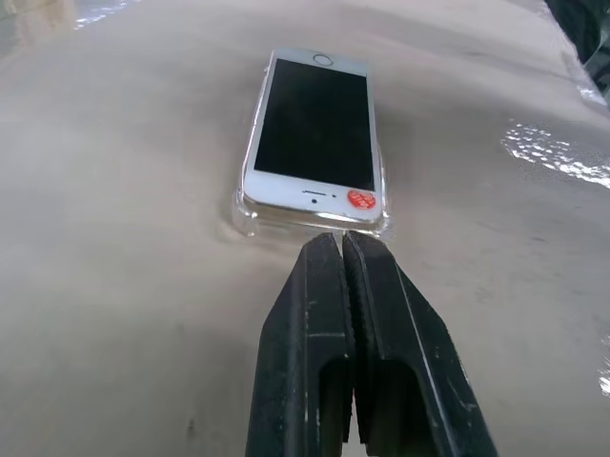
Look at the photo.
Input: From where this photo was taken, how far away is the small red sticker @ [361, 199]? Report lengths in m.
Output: 0.139 metres from the camera.
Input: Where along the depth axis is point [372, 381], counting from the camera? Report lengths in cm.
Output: I'd say 5.9 centimetres.
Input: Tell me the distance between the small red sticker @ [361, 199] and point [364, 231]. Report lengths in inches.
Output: I get 0.5 inches.
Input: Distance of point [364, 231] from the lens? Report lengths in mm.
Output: The camera is 134 millimetres from point [364, 231].
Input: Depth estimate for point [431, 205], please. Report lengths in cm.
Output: About 15.9 centimetres from the camera.
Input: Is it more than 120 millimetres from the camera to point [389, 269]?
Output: nope
